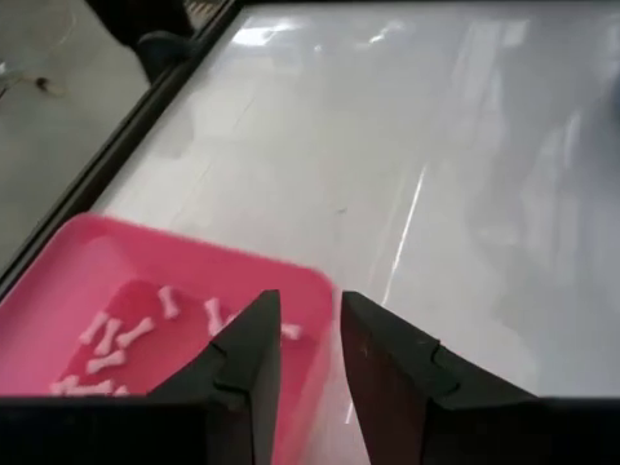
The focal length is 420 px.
How far forward must the end effector still travel before its fingertips come level with the pink bin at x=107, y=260? Answer in cm. Answer in JSON.
Answer:
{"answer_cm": 17.0}
Quick one: depth of the small white bone at x=124, y=340? Answer in cm. Answer in JSON.
Answer:
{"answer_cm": 27.4}
Figure out whether the small white bone at x=124, y=340 lies left or right of the hand. Answer in JSON.
Answer:
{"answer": "left"}
